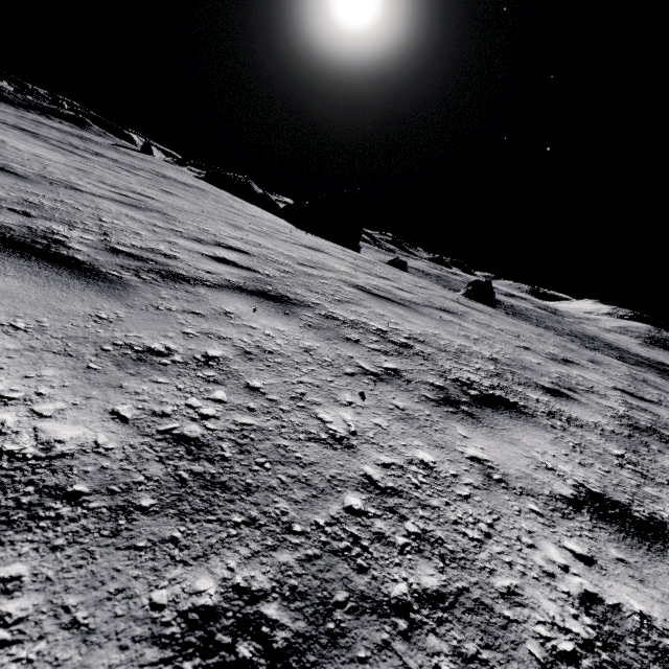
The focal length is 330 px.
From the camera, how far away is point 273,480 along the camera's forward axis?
1163mm

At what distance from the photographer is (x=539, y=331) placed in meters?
8.51

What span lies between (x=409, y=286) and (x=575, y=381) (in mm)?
4414

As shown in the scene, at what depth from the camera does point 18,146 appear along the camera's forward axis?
828 centimetres

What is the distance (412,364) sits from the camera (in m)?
2.81

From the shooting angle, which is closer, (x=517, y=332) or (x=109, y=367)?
(x=109, y=367)

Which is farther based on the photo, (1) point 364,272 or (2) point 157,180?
(2) point 157,180

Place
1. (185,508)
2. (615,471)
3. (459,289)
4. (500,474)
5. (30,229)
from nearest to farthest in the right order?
(185,508) → (500,474) → (615,471) → (30,229) → (459,289)

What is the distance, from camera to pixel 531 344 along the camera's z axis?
6051 millimetres

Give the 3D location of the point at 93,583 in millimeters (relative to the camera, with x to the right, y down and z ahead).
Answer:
(-523, 541, 726)

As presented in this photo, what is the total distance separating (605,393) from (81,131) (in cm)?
4882

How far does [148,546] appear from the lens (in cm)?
83

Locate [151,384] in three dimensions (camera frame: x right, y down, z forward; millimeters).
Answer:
(-785, 213, 1432)

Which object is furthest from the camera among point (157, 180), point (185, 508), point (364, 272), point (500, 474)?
point (157, 180)

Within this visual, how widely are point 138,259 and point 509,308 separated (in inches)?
2763

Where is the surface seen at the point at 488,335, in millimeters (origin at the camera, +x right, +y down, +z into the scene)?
(2514, 9, 5453)

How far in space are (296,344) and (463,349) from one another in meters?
2.34

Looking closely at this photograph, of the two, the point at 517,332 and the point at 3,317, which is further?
the point at 517,332

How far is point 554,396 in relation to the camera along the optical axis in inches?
130

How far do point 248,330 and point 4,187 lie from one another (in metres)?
3.93

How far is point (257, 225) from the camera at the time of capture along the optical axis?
1002cm

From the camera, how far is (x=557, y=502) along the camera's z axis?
1608 millimetres

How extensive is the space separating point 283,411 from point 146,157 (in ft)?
135
